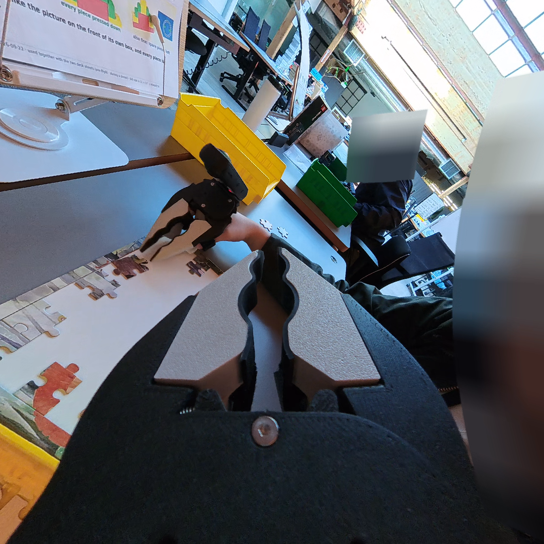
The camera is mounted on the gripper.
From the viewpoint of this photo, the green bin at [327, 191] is 93.7 centimeters away.
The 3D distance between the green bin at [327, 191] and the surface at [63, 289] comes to 89.2 centimeters.
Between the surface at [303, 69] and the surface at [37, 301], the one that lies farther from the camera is the surface at [303, 69].
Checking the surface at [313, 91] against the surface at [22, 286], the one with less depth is the surface at [22, 286].
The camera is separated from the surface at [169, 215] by 35.0 centimeters.
